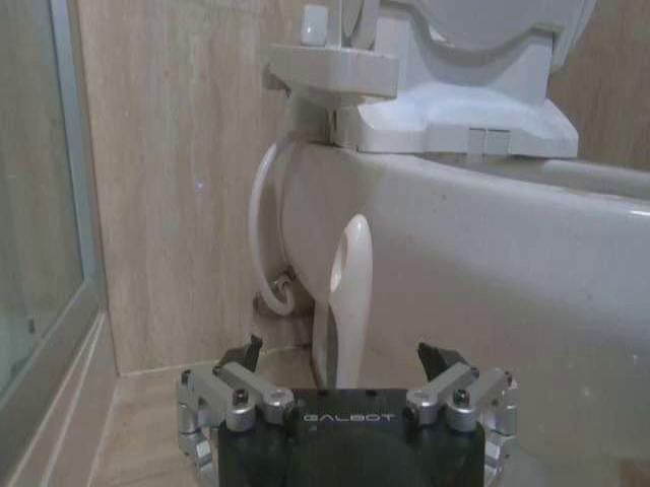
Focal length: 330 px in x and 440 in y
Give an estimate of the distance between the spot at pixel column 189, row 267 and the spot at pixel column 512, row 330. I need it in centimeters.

roughly 56.1 cm

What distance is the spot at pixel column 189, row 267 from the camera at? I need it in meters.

0.638 m, roughly.

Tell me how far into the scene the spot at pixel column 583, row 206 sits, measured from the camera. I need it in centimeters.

21.6 cm from the camera.

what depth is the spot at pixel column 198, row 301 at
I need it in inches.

The camera is 25.9 in from the spot at pixel column 198, row 301.

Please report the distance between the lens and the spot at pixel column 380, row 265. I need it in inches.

Roughly 13.6 in.

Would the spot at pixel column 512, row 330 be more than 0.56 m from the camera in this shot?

nope

